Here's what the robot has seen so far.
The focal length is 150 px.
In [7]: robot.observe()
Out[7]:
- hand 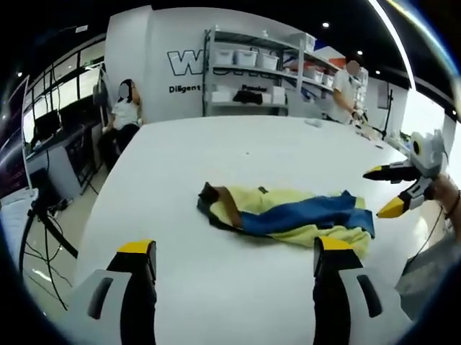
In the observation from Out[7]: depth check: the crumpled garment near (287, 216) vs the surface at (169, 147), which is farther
The surface at (169, 147).
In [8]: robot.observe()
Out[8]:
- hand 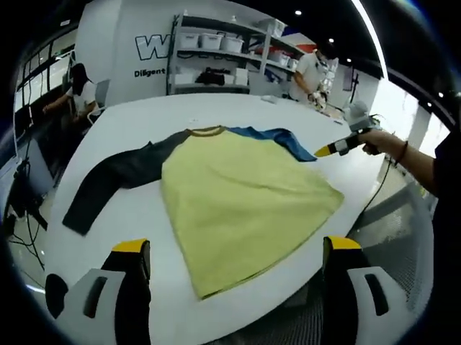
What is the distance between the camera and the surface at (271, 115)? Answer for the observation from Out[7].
270.4 centimeters.
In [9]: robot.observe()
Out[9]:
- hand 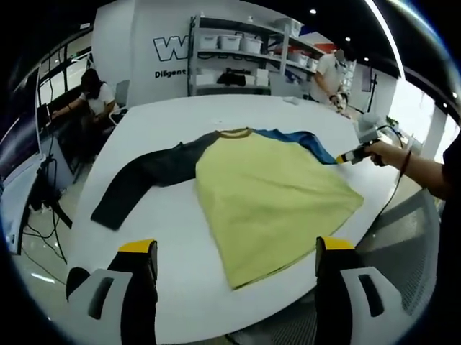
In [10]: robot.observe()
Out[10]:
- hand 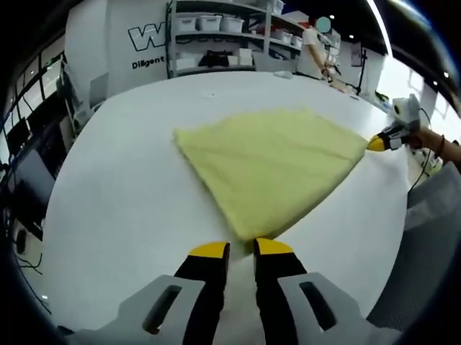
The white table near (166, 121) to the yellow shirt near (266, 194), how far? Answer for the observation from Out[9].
52.2 centimeters.
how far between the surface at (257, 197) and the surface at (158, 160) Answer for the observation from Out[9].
24.6 centimeters.
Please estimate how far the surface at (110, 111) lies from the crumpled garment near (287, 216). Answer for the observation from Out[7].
248.2 centimeters.
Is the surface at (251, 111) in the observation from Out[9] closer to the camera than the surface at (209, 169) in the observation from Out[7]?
No.
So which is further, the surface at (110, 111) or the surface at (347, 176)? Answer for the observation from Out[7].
The surface at (110, 111).
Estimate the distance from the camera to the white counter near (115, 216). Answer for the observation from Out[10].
13.5 centimeters.
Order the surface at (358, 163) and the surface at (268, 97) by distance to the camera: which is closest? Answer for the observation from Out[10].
The surface at (358, 163).
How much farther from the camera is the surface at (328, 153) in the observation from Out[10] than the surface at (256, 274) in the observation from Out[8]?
6.1 centimeters.
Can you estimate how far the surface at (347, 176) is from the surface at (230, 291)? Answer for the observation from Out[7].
50.8 centimeters.
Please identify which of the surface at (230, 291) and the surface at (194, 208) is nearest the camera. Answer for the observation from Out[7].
The surface at (230, 291).
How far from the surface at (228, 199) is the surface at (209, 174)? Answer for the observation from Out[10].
4.4 centimeters.
